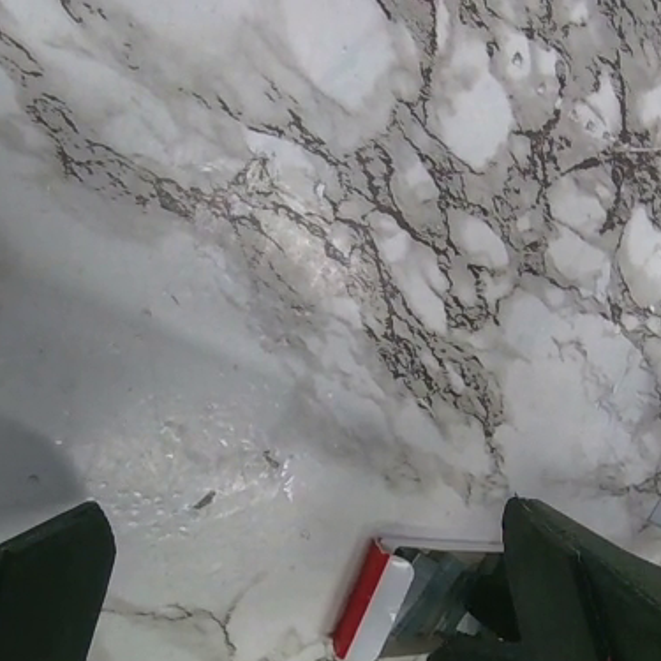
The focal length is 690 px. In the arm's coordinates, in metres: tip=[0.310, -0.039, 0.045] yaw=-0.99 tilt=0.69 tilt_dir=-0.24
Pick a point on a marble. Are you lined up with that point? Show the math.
Marble: pixel (284, 277)
Going straight down, the gripper lands at: (242, 455)
Error right in the image ≈ 0.012 m
Error up in the image ≈ 0.044 m
Image right, in the arm's axes = (cos(yaw), sin(yaw)) = (cos(-0.99), sin(-0.99)) = (0.549, -0.836)
Image up, in the arm's axes = (-sin(yaw), cos(yaw)) = (0.836, 0.549)
Move = error right × image right + error up × image up = 0.012 × (0.549, -0.836) + 0.044 × (0.836, 0.549) = (0.043, 0.014) m
Target = tip + move = (0.310, -0.039) + (0.043, 0.014) = (0.353, -0.025) m
Length of the move = √(0.043² + 0.014²) = 0.045 m
Lined up (within 0.02 m)? 0.045 ≥ 0.02, so no
